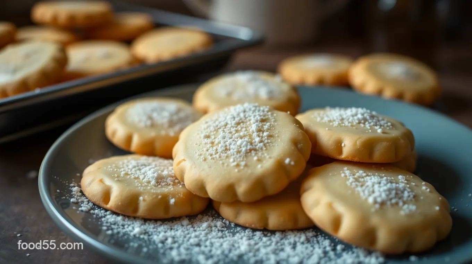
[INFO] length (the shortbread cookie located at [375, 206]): 6.2 cm
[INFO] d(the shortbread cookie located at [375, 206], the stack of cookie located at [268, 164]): 4.8 cm
